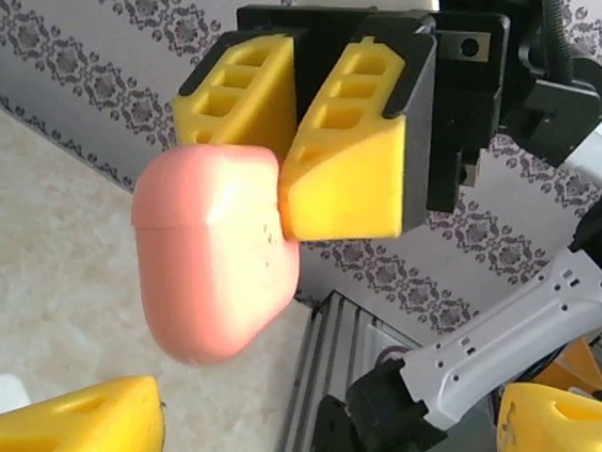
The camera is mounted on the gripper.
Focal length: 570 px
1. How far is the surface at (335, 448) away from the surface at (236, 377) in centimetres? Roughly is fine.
13
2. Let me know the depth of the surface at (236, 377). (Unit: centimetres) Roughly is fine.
63
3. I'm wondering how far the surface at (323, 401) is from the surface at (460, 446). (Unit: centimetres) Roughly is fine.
22
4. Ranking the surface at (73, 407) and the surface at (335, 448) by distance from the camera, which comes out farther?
surface at (335, 448)
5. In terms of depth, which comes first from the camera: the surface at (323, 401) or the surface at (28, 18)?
surface at (323, 401)
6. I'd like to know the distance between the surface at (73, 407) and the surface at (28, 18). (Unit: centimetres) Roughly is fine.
82
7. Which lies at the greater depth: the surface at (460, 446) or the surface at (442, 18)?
surface at (460, 446)
